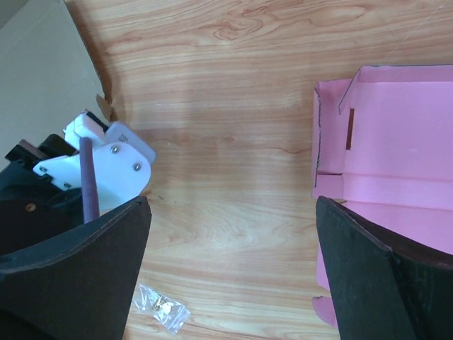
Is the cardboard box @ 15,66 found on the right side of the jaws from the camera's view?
No
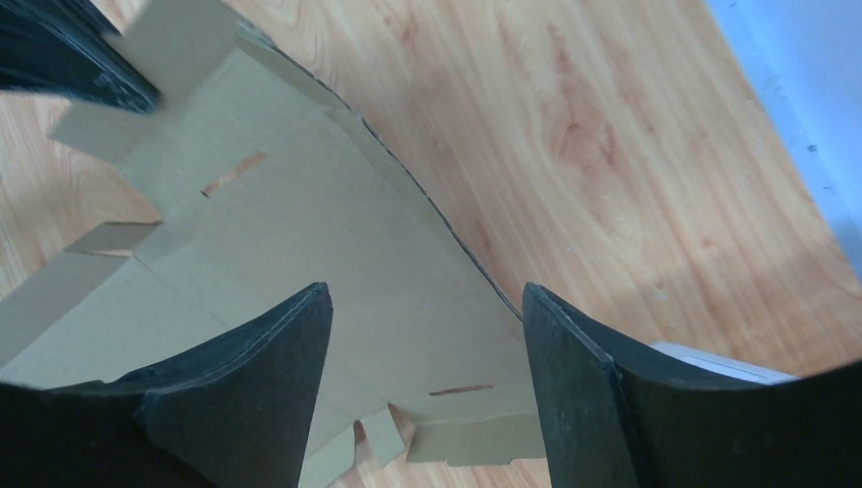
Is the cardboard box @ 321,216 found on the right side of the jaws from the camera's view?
No
